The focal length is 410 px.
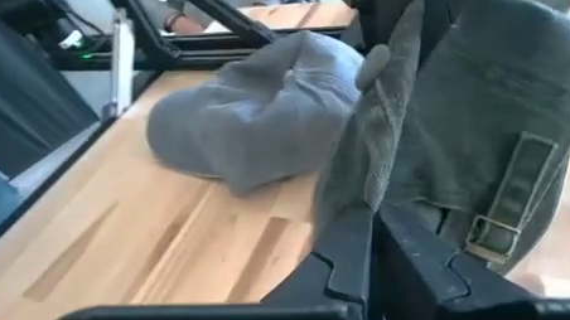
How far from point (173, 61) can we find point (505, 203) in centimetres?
56.8

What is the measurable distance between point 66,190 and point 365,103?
48.9 cm

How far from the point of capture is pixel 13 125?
2197 millimetres

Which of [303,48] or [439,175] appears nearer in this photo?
[439,175]

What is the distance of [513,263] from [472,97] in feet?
0.29

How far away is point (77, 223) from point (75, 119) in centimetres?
217.1

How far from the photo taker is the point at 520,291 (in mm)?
58

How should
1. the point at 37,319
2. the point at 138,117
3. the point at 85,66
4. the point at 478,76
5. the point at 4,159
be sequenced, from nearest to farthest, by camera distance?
1. the point at 478,76
2. the point at 37,319
3. the point at 138,117
4. the point at 85,66
5. the point at 4,159

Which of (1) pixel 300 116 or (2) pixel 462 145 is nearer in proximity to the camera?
(2) pixel 462 145

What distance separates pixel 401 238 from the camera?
7.9 cm

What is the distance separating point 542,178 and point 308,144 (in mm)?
221

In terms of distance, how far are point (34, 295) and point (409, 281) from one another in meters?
0.45

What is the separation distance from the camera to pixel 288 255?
0.35 metres

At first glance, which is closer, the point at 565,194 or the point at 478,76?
the point at 478,76

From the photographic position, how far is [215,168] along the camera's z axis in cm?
43.2

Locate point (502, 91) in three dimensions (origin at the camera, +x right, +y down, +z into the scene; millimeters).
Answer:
(98, -31, 172)

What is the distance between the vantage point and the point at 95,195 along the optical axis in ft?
1.63

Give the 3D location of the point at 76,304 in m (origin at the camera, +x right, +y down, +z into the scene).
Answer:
(-0.185, 0.129, 0.394)

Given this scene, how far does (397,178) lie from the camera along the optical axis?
18.3 centimetres

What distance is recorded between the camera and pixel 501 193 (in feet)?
0.59

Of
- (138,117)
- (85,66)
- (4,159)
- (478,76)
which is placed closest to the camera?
(478,76)

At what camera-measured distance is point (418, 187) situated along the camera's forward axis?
185 mm

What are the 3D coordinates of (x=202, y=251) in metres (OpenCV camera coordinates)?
(-0.073, 0.083, 0.385)
